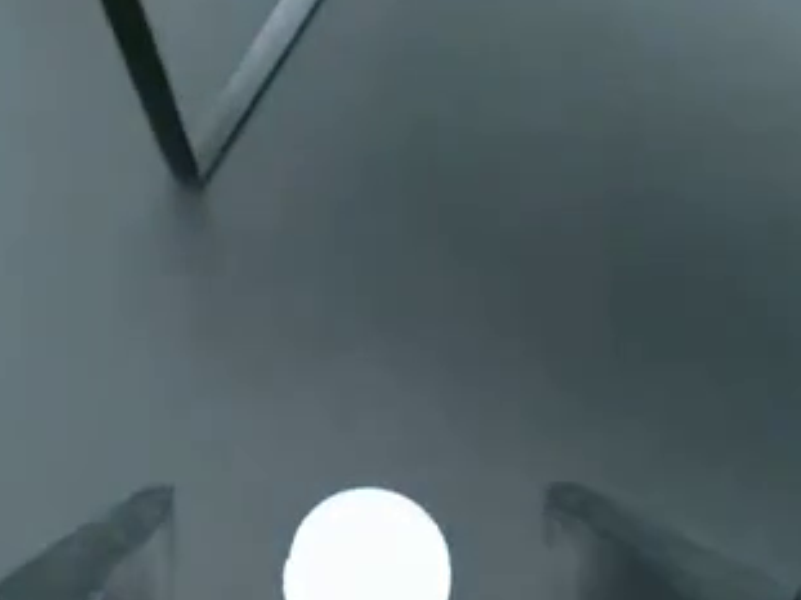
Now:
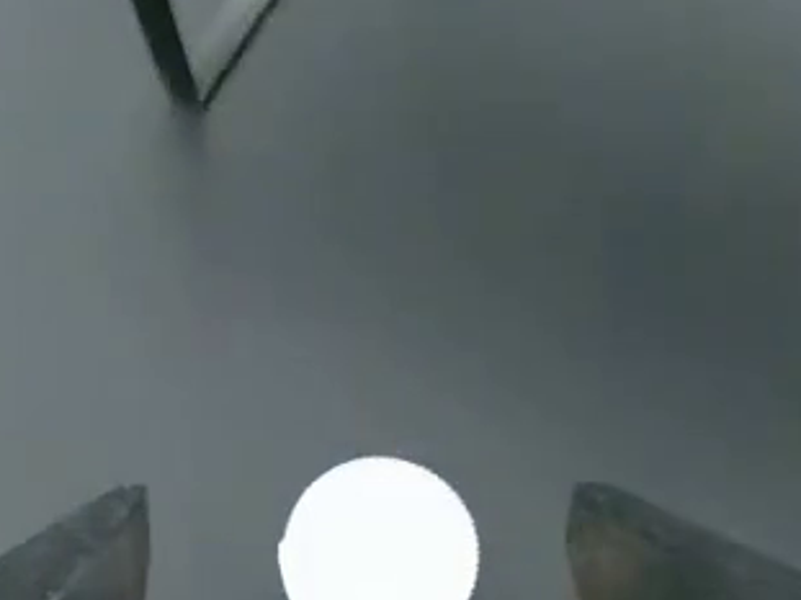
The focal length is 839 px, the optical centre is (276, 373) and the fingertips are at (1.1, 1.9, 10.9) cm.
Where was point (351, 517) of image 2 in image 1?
[342, 547]
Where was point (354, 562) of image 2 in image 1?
[347, 585]
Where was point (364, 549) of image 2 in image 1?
[355, 566]
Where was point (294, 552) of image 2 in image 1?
[296, 578]
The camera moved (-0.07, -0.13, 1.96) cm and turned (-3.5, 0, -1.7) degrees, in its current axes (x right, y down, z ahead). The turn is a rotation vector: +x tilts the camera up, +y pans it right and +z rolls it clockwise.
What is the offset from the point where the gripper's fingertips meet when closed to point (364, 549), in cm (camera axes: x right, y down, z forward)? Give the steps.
Match in image 1: (355, 566)
Lens distortion: small
With the camera's turn undone = (355, 566) rotated by (3.5, 0, 1.7) degrees = (349, 515)
Disparity in y = 515 - 549 = -34 px
Pixels from centre = 515 - 373 = 142 px
Depth = (focal length * move down - pixels from centre * move ahead) / disparity = (839 * (-0.13) - 142 * 1.96) / (-34) = (-109.07 - 278.32) / (-34) = -387.39 / (-34) = 11.4 cm
Right of the camera = (x - centre x) * depth / focal length = (364 - 276) * 11.4 / 839 = 1.2 cm
Down from the camera = (y - centre y) * depth / focal length = (549 - 373) * 11.4 / 839 = 2.4 cm
Offset = (right, down, depth) - fingertips = (1.2, 2.4, 11.4) - (1.1, 1.9, 10.9) = (0.1, 0.5, 0.5) cm
Between the fingers? yes
